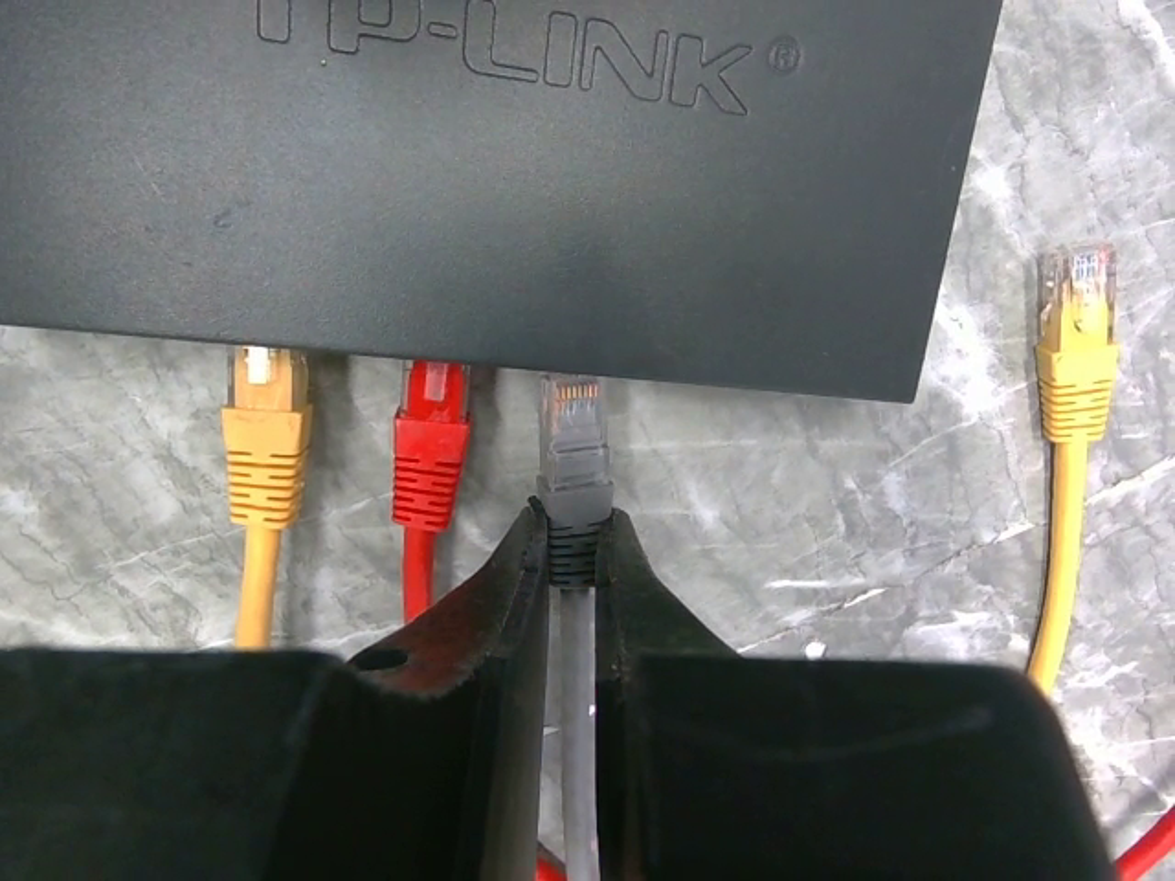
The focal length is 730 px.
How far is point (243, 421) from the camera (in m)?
0.124
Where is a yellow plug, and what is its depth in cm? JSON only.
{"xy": [267, 413], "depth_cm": 12.4}
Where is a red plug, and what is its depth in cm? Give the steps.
Pixel: (430, 439)
Endpoints: (393, 487), (456, 496)
Size in the image = sqrt((456 - 393)^2 + (496 - 487)^2) = 64 px
Physical size ≈ 1.2 cm
Depth = focal length * physical size / size in the image = 730 * 1.2 / 64 = 13.7 cm
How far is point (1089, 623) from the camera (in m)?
0.185
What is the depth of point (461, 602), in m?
0.094
